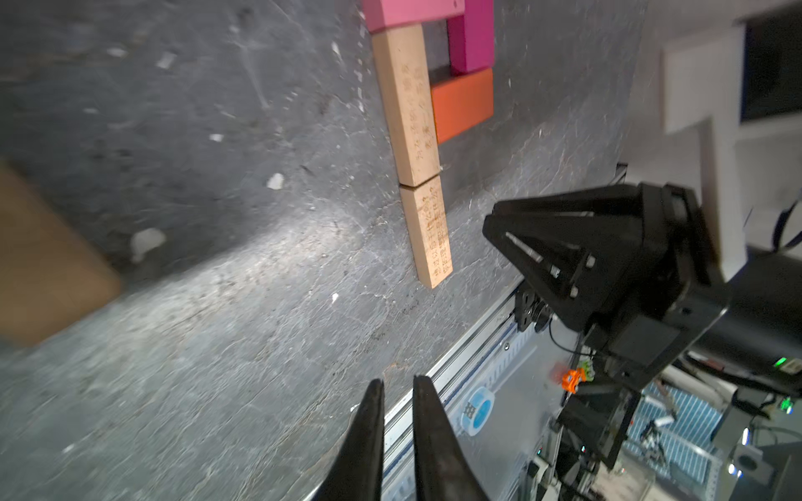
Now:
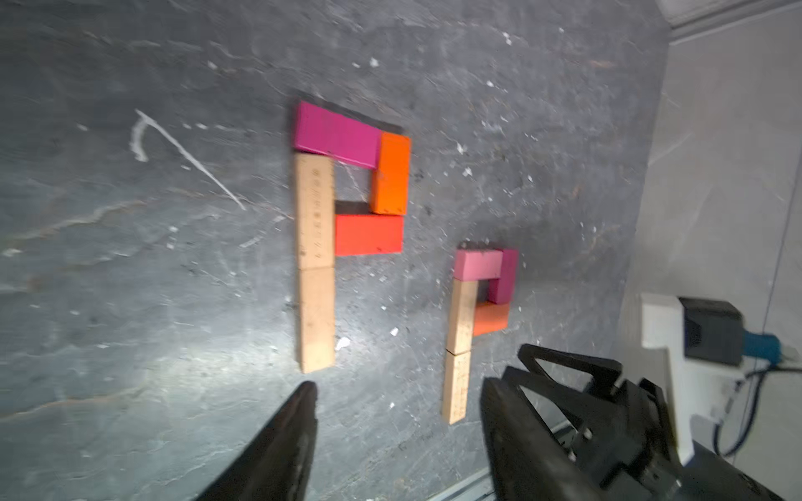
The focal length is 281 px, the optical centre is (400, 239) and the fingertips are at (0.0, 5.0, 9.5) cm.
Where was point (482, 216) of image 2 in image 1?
out of view
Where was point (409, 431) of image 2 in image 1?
[382, 314]
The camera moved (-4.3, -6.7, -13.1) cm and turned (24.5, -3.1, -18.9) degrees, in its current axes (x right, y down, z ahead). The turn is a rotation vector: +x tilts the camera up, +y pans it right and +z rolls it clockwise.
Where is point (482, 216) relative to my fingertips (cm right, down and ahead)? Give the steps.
Same point in image 1: out of view, so can't triangulate
Depth ≈ 31.3 cm
Right of the camera = (x - centre x) × depth / focal length = (482 - 400) × 31.3 / 281 = 9.1 cm
Down from the camera = (y - centre y) × depth / focal length = (216 - 239) × 31.3 / 281 = -2.6 cm
From the fingertips = (right, down, depth) - fingertips = (9.1, -2.6, 31.3) - (0.0, 5.0, 9.5) = (9.1, -7.6, 21.8) cm
If I closed now, would that point be between the fingertips? no
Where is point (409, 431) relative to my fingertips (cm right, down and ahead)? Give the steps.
Same point in image 1: (382, 314)
Lens distortion: small
Without the rotation = (382, 314) rotated by (-24.5, 3.1, 18.9) degrees = (343, 456)
Parallax in x = 343 - 409 = -66 px
Pixels from centre = 343 - 400 = -57 px
Depth = (focal length × move right - pixels from centre × move ahead) / parallax = (281 × (-4.3) - (-57) × (-13.1)) / (-66) = (-1208.3 - 746.7) / (-66) = -1955 / (-66) = 29.6 cm
Right of the camera ≈ 1.0 cm
Down from the camera ≈ 19.0 cm
From the fingertips = (right, down, depth) - fingertips = (1.0, 19.0, 29.6) - (0.0, 5.0, 9.5) = (1.0, 14.0, 20.1) cm
If I closed now, would that point be between the fingertips? no
